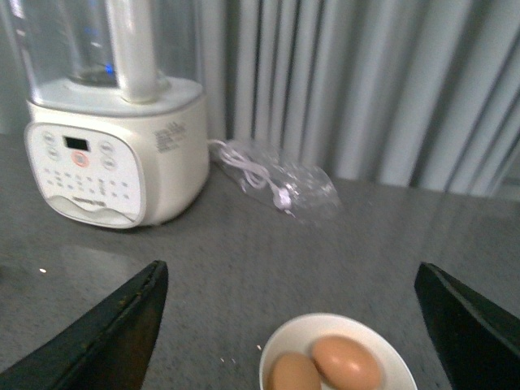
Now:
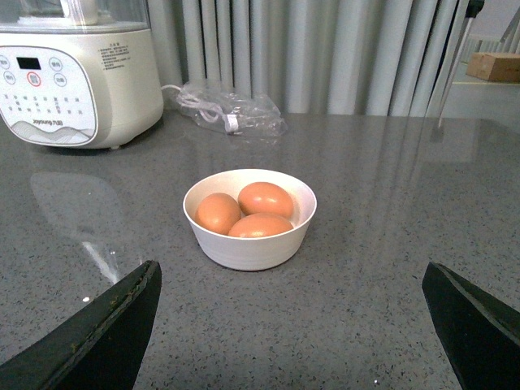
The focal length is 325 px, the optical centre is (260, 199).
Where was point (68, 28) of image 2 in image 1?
[125, 110]
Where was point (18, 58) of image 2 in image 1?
[66, 137]
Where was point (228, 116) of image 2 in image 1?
[280, 192]
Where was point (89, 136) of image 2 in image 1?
[132, 220]
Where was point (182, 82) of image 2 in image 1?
[227, 136]
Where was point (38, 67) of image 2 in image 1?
[87, 149]
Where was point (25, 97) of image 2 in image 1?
[68, 175]
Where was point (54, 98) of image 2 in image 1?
[100, 180]
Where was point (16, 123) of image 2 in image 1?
[54, 197]
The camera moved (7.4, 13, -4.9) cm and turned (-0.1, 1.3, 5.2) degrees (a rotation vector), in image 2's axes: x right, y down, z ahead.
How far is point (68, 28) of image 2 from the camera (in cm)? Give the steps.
Match in image 1: (125, 110)
Lens distortion: small
Without the rotation = (125, 110) rotated by (0.1, -1.3, -5.2) degrees = (109, 122)
Parallax in y = 122 - 28 = 94 px
Pixels from centre = 122 - 199 = -77 px
Depth = (focal length * move down - pixels from centre * move ahead) / parallax = (325 * 13 - (-77) * (-4.9)) / 94 = (4225 - 377.3) / 94 = 3847.7 / 94 = 40.9 cm
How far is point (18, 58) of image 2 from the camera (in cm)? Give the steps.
Match in image 1: (66, 137)
Lens distortion: small
Without the rotation = (66, 137) rotated by (0.1, -1.3, -5.2) degrees = (51, 154)
Parallax in y = 154 - 58 = 96 px
Pixels from centre = 154 - 199 = -45 px
Depth = (focal length * move down - pixels from centre * move ahead) / parallax = (325 * 13 - (-45) * (-4.9)) / 96 = (4225 - 220.5) / 96 = 4004.5 / 96 = 41.7 cm
